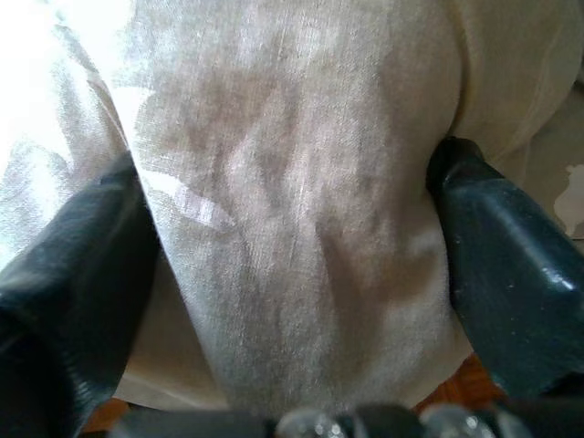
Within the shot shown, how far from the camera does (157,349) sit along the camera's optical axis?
0.08 metres

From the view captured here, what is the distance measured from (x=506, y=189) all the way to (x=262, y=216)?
1.84 inches

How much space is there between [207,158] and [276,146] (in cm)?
1.3

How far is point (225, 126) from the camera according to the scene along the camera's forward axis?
0.07m

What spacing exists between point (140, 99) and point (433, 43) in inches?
2.33

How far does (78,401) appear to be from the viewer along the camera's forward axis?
0.06m

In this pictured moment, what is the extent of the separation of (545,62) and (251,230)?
0.09 metres

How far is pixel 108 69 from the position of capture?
0.236 ft

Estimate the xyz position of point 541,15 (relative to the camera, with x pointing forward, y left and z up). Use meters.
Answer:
(0.086, -0.060, 0.048)

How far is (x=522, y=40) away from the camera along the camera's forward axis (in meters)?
0.09

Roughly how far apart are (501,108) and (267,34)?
67 millimetres

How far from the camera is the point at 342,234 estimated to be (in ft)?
0.23

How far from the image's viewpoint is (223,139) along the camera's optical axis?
69 millimetres

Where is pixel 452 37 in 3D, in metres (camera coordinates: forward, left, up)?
(0.074, -0.033, 0.037)

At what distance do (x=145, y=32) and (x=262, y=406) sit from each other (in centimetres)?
7.4

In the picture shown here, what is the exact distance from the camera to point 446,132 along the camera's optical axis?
0.284ft

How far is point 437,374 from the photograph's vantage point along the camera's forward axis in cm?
7.9

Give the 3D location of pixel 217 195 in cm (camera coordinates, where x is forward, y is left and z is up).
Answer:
(6.8, 1.4, 0.3)
